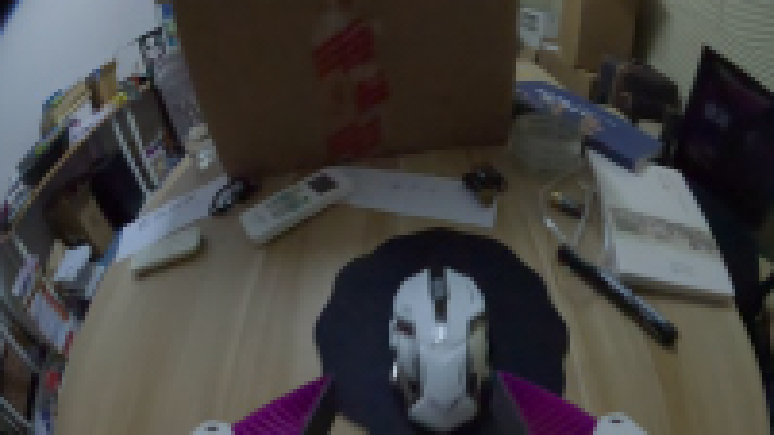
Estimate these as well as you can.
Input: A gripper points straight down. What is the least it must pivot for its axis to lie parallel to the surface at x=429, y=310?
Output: 84 degrees.
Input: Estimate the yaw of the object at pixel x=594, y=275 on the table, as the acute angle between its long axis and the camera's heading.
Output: 30 degrees.
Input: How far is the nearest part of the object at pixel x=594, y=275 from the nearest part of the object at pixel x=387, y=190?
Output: 8.0 centimeters.
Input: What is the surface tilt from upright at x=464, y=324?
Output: 73 degrees.
